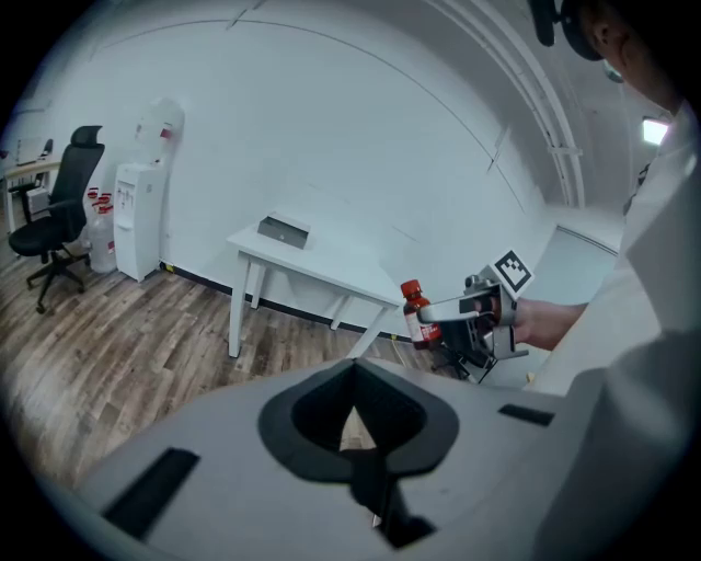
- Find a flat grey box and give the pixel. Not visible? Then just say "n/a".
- <283, 231>
